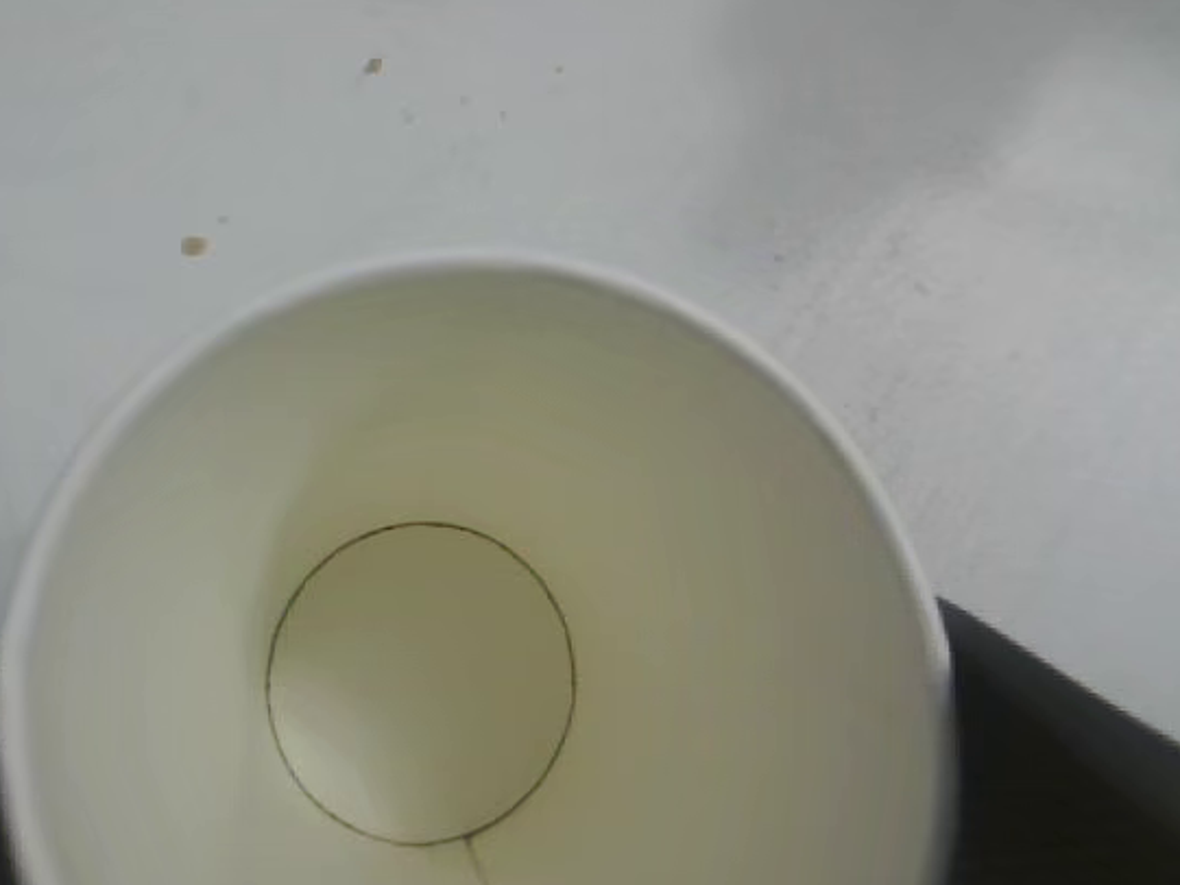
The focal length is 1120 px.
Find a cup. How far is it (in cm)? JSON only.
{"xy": [467, 617], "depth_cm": 18.2}
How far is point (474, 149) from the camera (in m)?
0.239
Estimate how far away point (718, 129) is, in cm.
24.1
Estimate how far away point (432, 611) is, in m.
0.182
